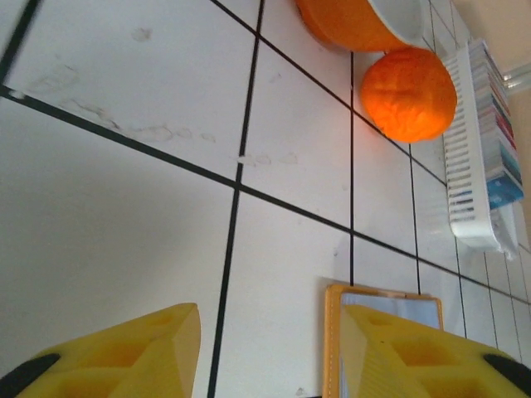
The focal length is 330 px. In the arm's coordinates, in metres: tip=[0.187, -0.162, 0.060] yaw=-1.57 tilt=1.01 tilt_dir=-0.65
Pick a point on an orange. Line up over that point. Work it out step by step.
Orange: at (408, 93)
Spot straight below the gripper: (176, 313)
Offset right in the image ≈ 0.145 m
Offset up in the image ≈ 0.145 m
Image right, in the arm's axes = (cos(yaw), sin(yaw)) = (cos(-1.57), sin(-1.57)) = (0.001, -1.000)
Image up, in the arm's axes = (-sin(yaw), cos(yaw)) = (1.000, 0.001)
Move = offset right × image right + offset up × image up = 0.145 × (0.001, -1.000) + 0.145 × (1.000, 0.001) = (0.145, -0.145) m
Target = tip + move = (0.187, -0.162) + (0.145, -0.145) = (0.332, -0.307) m
Length of the move = √(0.145² + (-0.145)²) = 0.205 m
Lined up before moving (within 0.02 m)? 0.205 ≥ 0.02, so no
